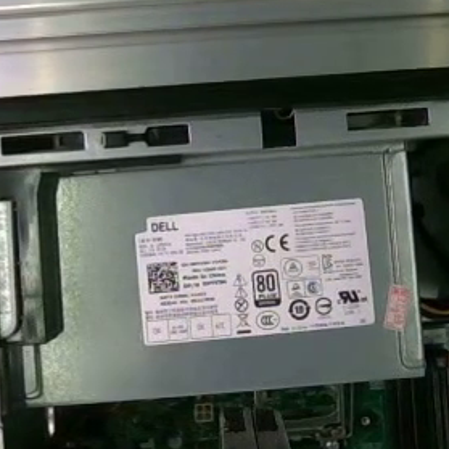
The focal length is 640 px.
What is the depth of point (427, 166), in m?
0.37
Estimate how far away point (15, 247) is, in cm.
20.0
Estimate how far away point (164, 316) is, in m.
0.21
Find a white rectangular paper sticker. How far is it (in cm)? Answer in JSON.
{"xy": [255, 272], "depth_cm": 21.3}
